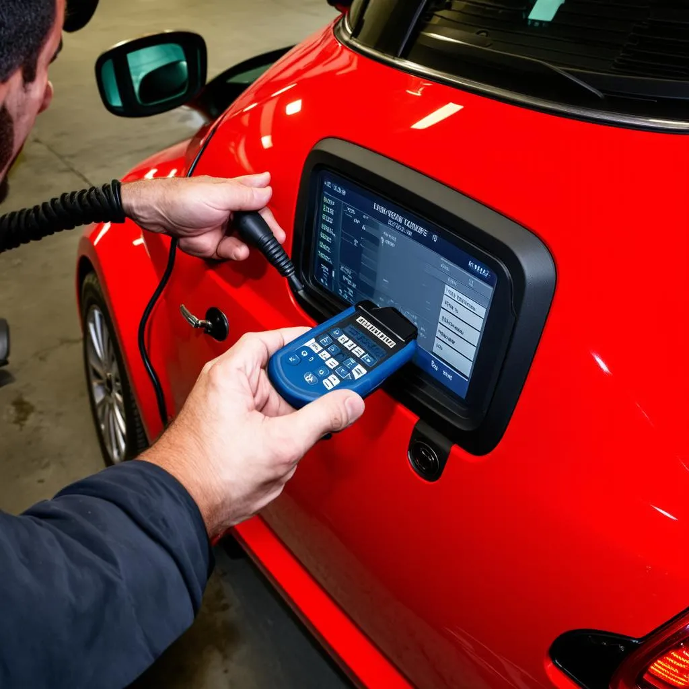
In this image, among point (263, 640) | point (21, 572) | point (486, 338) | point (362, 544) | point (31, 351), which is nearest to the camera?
point (21, 572)

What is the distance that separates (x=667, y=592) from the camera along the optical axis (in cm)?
61

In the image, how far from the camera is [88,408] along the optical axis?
2.24 m

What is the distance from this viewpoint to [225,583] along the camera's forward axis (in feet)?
5.54

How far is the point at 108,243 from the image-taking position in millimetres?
1526

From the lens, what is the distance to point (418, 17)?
1.03m

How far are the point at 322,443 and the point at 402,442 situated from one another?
6.9 inches

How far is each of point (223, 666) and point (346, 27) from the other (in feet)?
4.62

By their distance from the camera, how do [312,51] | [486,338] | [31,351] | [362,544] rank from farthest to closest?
[31,351], [312,51], [362,544], [486,338]

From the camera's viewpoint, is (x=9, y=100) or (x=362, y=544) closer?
(x=9, y=100)

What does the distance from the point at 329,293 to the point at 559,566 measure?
487mm

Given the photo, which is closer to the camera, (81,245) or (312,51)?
(312,51)

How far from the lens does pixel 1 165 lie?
73cm

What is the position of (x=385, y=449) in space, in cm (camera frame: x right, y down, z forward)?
(6, 14, 86)

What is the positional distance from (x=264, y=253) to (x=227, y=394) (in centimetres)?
30

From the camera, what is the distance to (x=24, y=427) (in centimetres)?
216

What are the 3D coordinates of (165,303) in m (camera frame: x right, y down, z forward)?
(-0.37, -0.09, 1.33)

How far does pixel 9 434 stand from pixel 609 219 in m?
2.05

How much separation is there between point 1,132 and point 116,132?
4134mm

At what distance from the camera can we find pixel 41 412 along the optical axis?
7.29ft

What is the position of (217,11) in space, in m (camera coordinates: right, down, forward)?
(-1.44, -3.77, 7.31)

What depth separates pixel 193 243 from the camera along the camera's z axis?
3.83 ft

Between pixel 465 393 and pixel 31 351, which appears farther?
pixel 31 351
